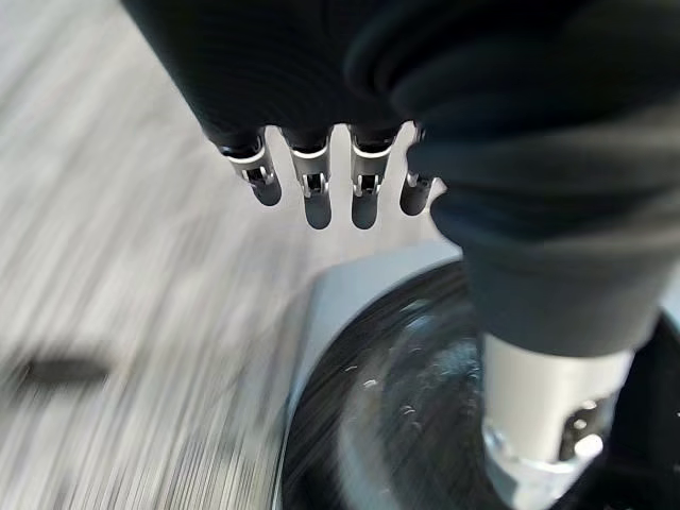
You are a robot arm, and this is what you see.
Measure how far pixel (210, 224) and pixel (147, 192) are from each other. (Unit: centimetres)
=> 11.0 centimetres
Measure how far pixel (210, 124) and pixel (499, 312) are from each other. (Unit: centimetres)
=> 8.5 centimetres
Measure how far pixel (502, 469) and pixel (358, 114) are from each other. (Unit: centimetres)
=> 9.3 centimetres
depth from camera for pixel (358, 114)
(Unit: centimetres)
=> Roughly 7.5 centimetres from the viewpoint.
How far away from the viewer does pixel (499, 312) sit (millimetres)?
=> The camera is 69 millimetres from pixel (499, 312).
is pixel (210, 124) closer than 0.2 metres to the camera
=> yes
